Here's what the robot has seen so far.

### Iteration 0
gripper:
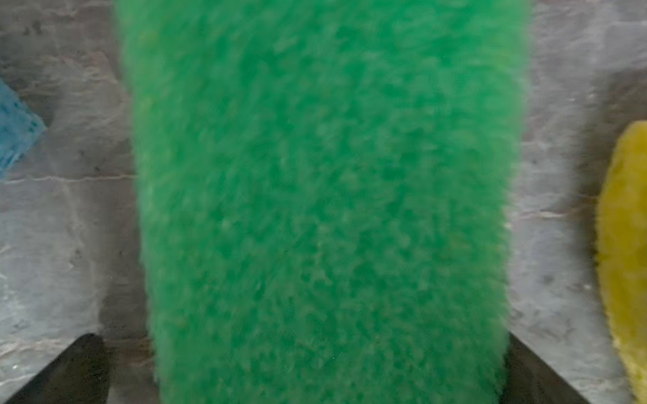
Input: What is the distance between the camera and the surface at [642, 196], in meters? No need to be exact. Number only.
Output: 0.09

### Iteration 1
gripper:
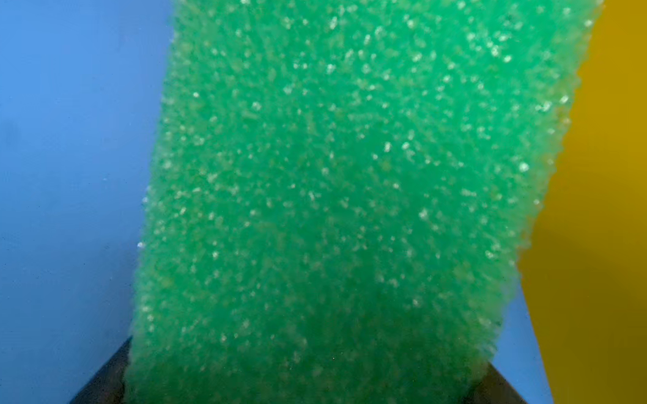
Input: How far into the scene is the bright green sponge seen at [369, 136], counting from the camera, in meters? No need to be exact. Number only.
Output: 0.06
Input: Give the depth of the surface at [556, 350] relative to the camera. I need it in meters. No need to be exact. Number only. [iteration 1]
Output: 0.14

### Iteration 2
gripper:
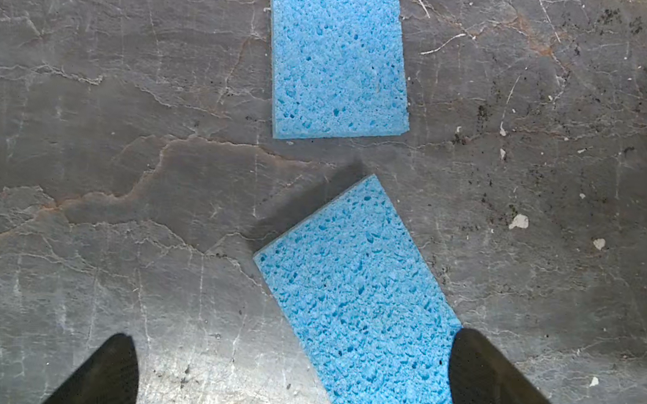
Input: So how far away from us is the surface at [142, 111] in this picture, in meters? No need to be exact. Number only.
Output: 0.22
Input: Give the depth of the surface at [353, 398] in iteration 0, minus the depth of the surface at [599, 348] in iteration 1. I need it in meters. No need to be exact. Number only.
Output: -0.04

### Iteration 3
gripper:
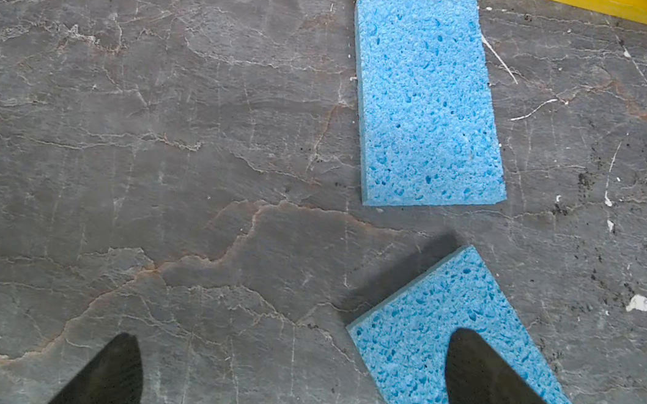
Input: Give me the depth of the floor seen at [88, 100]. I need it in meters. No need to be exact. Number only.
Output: 0.23
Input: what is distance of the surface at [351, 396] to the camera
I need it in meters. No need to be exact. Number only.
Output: 0.22
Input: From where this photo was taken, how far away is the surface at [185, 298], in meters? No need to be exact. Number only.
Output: 0.22
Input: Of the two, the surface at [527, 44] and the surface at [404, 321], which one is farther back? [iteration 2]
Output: surface at [527, 44]
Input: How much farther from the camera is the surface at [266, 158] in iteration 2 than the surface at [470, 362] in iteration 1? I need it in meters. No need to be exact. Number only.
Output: 0.15
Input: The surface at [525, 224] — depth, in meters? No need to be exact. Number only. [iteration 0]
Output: 0.10
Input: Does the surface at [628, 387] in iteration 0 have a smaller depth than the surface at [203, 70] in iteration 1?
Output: no
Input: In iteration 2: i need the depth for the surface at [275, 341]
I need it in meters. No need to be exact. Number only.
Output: 0.23
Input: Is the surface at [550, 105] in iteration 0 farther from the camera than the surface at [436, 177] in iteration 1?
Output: yes
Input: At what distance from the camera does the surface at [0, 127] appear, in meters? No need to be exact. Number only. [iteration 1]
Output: 0.11
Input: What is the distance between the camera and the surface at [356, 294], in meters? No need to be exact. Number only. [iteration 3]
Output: 0.23
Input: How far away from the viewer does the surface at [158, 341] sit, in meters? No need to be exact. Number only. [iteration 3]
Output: 0.22
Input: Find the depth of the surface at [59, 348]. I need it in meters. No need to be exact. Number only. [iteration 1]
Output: 0.10
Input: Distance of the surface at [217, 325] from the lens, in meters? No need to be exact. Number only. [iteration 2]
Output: 0.22
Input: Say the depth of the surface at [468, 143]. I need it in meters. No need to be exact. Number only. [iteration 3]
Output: 0.23
